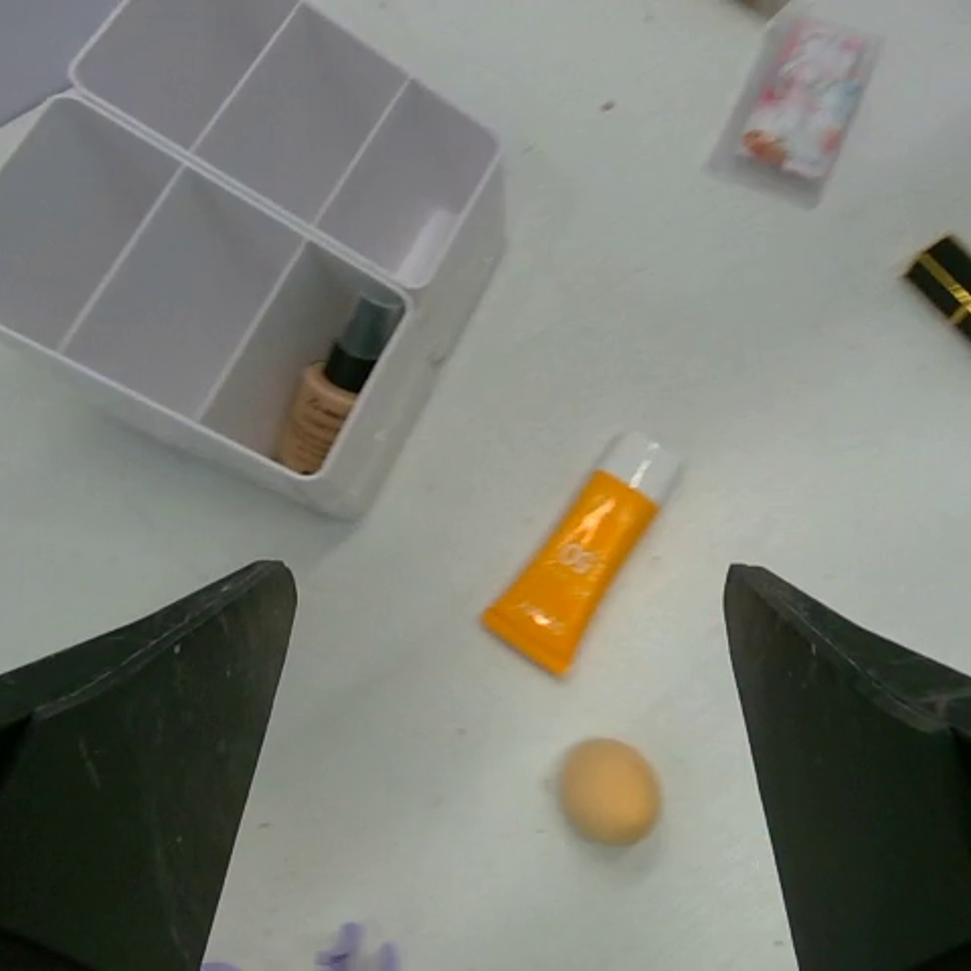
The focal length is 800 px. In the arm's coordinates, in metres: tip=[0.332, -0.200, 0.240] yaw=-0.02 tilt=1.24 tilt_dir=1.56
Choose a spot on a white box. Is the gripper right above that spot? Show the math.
White box: at (239, 172)
Where the gripper would land: (540, 701)
Error right in the image ≈ -0.131 m
Error up in the image ≈ 0.218 m
Image right, in the arm's axes = (cos(yaw), sin(yaw)) = (cos(-0.02), sin(-0.02)) = (1.000, -0.020)
Image up, in the arm's axes = (-sin(yaw), cos(yaw)) = (0.020, 1.000)
Move = error right × image right + error up × image up = -0.131 × (1.000, -0.020) + 0.218 × (0.020, 1.000) = (-0.127, 0.221) m
Target = tip + move = (0.332, -0.200) + (-0.127, 0.221) = (0.205, 0.021) m
Length of the move = √((-0.127)² + 0.221²) = 0.255 m
Lined up (within 0.02 m)? 0.255 ≥ 0.02, so no
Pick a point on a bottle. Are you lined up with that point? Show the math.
Bottle: at (330, 385)
Where the gripper would land: (540, 701)
Error right in the image ≈ -0.090 m
Error up in the image ≈ 0.127 m
Image right, in the arm's axes = (cos(yaw), sin(yaw)) = (cos(-0.02), sin(-0.02)) = (1.000, -0.020)
Image up, in the arm's axes = (-sin(yaw), cos(yaw)) = (0.020, 1.000)
Move = error right × image right + error up × image up = -0.090 × (1.000, -0.020) + 0.127 × (0.020, 1.000) = (-0.087, 0.129) m
Target = tip + move = (0.332, -0.200) + (-0.087, 0.129) = (0.245, -0.071) m
Length of the move = √((-0.087)² + 0.129²) = 0.156 m
Lined up (within 0.02 m)? 0.156 ≥ 0.02, so no
